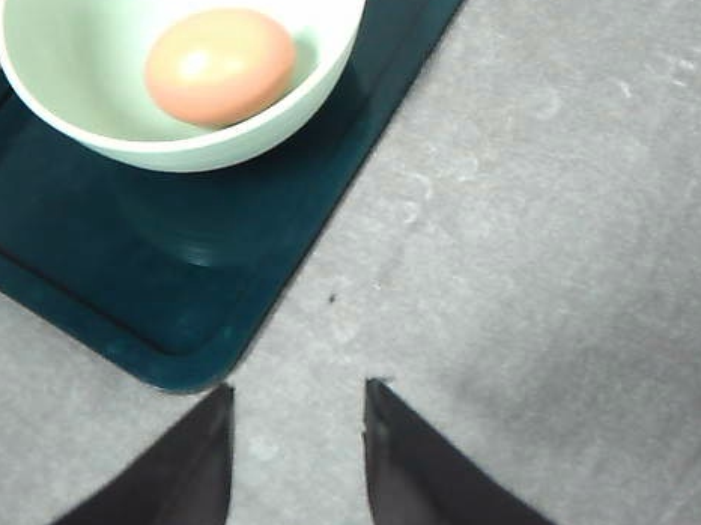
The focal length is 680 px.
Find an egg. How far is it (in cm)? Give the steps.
Location: (218, 65)
Edge pixels: (145, 68), (294, 68)
Size in the image = 294 − 145 = 149 px
True size ≈ 5.6 cm
Distance from the camera = focal length × true size / size in the image = 680 × 5.6 / 149 = 25.6 cm
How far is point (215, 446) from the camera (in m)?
0.100
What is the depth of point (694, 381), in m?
0.233
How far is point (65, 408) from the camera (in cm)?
25.4
